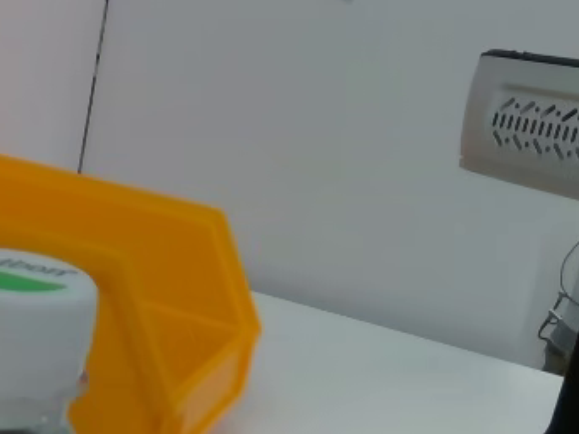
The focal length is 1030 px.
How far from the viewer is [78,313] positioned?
177 millimetres

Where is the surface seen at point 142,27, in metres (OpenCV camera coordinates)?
(-0.128, -0.165, 0.890)

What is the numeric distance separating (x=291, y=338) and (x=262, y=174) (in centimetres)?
17.8

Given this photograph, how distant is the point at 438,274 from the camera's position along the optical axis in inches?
33.95

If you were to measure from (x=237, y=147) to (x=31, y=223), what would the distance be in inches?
13.07

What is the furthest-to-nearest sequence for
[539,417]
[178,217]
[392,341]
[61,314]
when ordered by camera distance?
[392,341], [539,417], [178,217], [61,314]

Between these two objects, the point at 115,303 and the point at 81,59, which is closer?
the point at 115,303

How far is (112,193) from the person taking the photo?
564 millimetres

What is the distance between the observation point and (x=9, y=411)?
0.569ft

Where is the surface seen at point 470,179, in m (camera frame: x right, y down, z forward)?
(0.146, -0.030, 0.846)

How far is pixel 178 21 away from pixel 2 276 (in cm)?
72.8

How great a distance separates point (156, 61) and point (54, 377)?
0.74 meters

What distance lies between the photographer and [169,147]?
0.90m

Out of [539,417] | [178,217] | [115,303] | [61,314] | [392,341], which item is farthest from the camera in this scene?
[392,341]

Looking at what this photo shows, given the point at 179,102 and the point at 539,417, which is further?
the point at 179,102

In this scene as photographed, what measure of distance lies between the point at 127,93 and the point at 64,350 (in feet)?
2.44

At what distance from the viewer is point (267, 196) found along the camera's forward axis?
0.89 metres

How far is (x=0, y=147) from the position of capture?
0.77 meters

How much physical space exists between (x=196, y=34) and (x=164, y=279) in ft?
1.21

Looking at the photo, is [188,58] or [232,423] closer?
[232,423]

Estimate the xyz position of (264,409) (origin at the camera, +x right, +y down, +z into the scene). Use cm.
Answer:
(-1.5, 11.6, 61.9)

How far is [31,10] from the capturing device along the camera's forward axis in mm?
769

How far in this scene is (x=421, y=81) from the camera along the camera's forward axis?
84.3 cm
